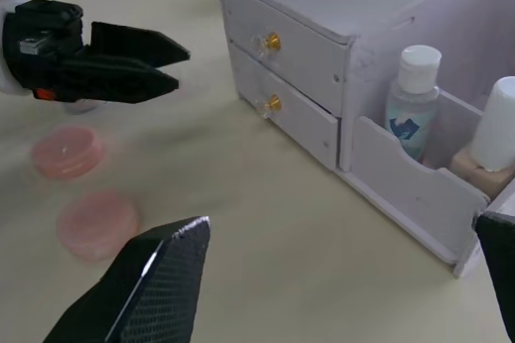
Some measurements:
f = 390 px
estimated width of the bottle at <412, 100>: 3.1 centimetres
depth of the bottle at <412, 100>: 22.8 centimetres
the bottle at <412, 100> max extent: 5.8 centimetres
